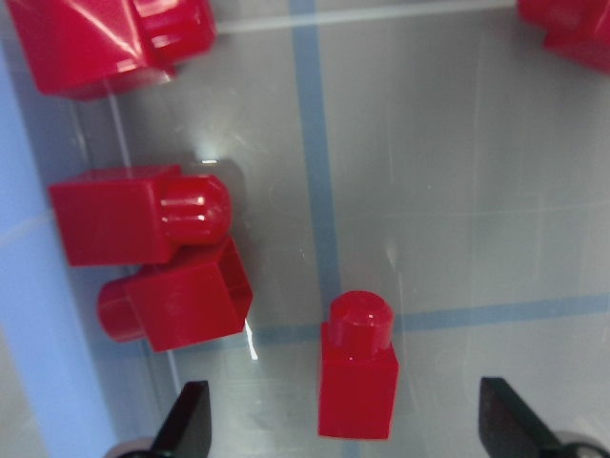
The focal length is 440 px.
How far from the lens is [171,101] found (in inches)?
6.92

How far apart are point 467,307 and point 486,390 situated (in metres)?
0.07

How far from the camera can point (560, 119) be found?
0.18m

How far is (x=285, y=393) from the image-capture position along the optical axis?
0.22 m

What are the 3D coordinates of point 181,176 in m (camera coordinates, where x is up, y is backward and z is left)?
(0.020, -0.164, 0.047)

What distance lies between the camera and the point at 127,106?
176 millimetres

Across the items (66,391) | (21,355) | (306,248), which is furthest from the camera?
(306,248)

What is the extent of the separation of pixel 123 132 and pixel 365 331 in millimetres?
126

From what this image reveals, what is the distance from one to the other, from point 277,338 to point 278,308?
16 mm

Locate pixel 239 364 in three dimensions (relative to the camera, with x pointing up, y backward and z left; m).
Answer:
(-0.066, -0.218, 0.033)

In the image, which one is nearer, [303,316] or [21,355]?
[21,355]

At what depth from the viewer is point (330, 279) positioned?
203 mm

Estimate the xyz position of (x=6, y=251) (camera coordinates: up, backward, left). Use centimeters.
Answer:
(-0.6, -13.7, 9.4)

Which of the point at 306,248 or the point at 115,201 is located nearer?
the point at 115,201

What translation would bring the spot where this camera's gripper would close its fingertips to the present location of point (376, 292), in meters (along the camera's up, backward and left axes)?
(0.029, -0.045, -0.019)

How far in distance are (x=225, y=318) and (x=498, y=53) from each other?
0.481 feet

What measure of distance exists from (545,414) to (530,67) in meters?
0.17

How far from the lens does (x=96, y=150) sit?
0.18m

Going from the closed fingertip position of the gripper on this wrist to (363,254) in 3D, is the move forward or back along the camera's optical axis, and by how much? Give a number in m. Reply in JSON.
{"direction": "forward", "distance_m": 0.039}

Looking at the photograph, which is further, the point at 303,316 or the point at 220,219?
the point at 303,316

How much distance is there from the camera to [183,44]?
0.14 meters

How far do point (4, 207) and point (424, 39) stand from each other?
158 mm

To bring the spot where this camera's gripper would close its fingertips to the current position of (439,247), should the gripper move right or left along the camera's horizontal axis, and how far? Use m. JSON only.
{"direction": "right", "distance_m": 0.047}

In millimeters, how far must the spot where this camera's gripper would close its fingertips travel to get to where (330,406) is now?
23

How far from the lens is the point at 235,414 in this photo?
227 millimetres

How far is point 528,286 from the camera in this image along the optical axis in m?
0.21

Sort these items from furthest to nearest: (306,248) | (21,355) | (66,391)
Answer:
1. (306,248)
2. (66,391)
3. (21,355)
